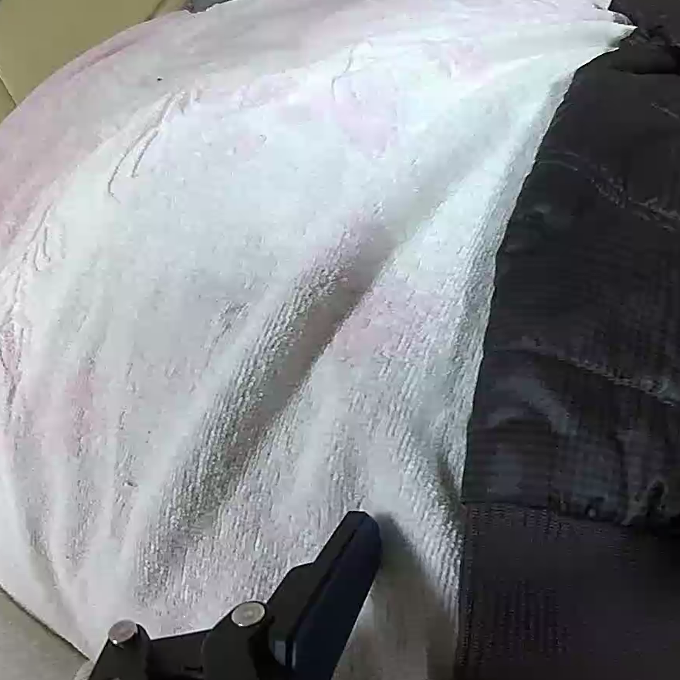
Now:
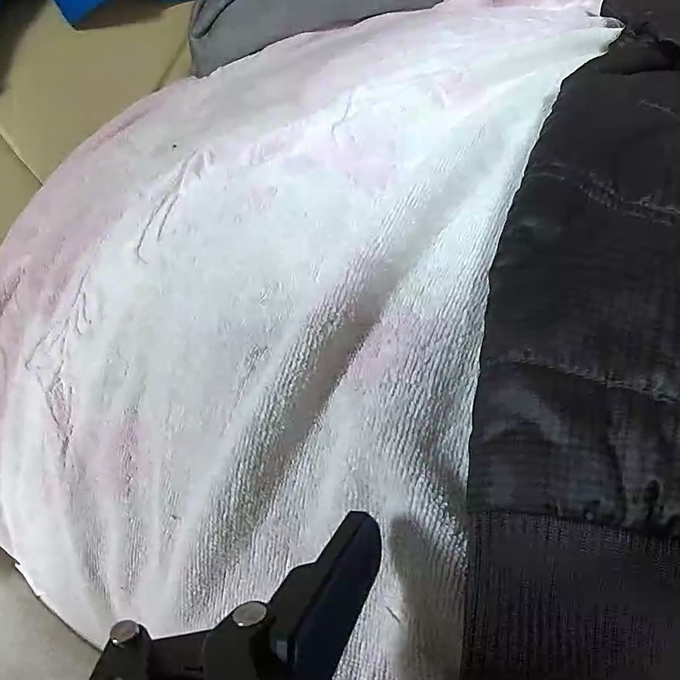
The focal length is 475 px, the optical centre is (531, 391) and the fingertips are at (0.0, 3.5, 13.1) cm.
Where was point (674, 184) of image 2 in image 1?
[679, 190]
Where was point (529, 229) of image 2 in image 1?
[541, 216]
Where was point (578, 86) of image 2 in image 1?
[589, 79]
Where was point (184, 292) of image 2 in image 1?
[158, 236]
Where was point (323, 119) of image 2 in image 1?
[322, 70]
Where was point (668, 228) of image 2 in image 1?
[672, 234]
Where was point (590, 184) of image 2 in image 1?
[600, 179]
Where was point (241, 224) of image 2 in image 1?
[226, 170]
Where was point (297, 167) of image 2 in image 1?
[292, 116]
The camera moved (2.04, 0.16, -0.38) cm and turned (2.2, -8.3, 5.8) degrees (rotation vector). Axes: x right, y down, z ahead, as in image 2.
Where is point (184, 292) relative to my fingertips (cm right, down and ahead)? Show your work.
Same point in image 1: (158, 236)
Lens distortion: too large to triangulate
Estimated depth ≈ 17.1 cm
Right of the camera ≈ -15.9 cm
Down from the camera ≈ -4.6 cm
Offset = (right, down, depth) - fingertips = (-15.9, -4.6, 17.1) - (0.0, 3.5, 13.1) = (-15.9, -8.1, 4.0) cm
Between the fingers? no
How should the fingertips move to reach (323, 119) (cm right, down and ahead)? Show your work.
Same point in image 1: (322, 70)
Lens distortion: too large to triangulate
Estimated depth ≈ 22.7 cm
Right of the camera ≈ -12.3 cm
Down from the camera ≈ -16.1 cm
Offset = (right, down, depth) - fingertips = (-12.3, -16.1, 22.7) - (0.0, 3.5, 13.1) = (-12.3, -19.6, 9.6) cm
Between the fingers? no
